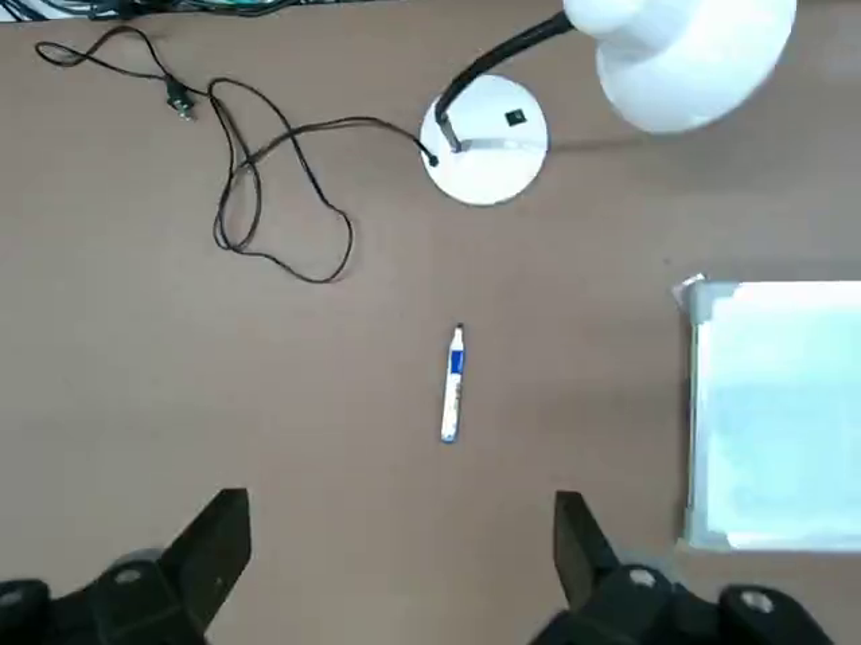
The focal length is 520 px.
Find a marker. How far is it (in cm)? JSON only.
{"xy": [454, 386], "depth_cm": 58.9}
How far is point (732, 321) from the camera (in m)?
0.568
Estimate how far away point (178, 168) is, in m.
0.612
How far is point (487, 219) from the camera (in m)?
0.589
